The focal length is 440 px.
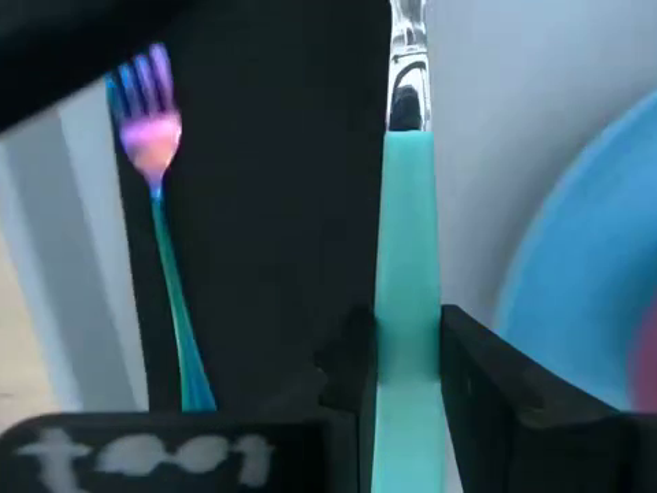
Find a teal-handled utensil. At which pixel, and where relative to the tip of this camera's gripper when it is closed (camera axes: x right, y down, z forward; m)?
[408,260], offset (-0.004, -0.017, -0.014)

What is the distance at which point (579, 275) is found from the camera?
0.206 meters

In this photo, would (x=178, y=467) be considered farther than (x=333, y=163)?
No

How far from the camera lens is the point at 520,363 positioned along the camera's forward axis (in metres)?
0.073

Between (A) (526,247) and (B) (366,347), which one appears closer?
(B) (366,347)

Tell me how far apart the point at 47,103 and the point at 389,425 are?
0.187m

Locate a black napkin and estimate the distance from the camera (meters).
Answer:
[274,206], 0.207 meters

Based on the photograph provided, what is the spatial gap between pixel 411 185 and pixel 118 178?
0.157m

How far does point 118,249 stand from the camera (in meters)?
0.212

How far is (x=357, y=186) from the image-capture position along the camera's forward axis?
0.202 meters

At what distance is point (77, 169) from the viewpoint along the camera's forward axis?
0.202m

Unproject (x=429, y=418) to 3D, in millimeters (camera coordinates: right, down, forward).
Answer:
(22, 38, 95)

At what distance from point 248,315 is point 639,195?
19.6 cm

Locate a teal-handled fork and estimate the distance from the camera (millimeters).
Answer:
(152, 152), 200 millimeters

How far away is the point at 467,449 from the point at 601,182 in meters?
0.165

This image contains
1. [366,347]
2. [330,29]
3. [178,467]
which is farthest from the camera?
[330,29]

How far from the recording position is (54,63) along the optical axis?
0.186 meters

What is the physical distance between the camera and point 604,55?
187 millimetres

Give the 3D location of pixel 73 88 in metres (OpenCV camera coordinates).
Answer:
(-0.104, -0.065, 0.191)

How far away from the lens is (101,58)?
0.618 ft
